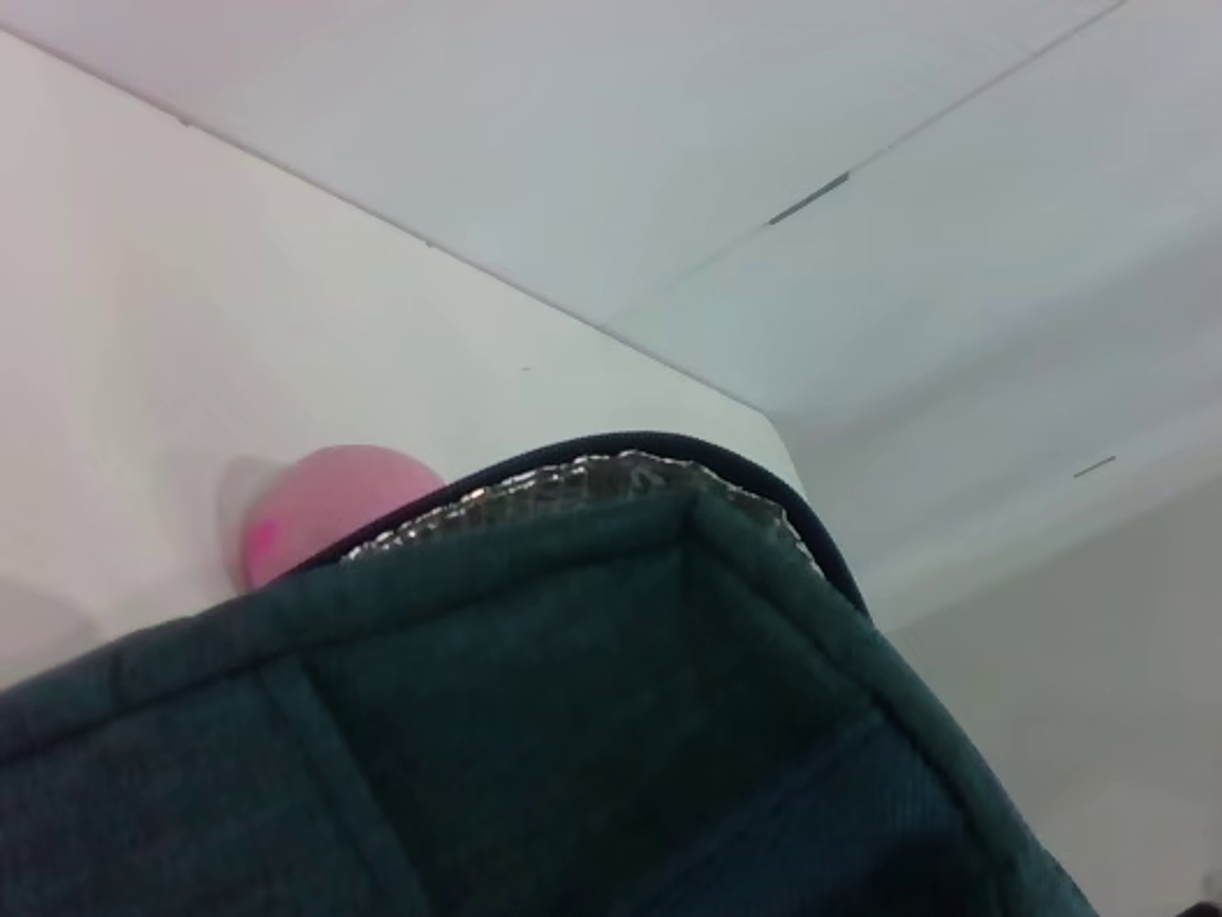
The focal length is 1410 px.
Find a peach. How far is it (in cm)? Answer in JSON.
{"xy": [325, 512], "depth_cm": 38.4}
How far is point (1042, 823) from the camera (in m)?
1.755
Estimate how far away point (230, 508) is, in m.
0.405
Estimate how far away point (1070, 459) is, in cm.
129.9
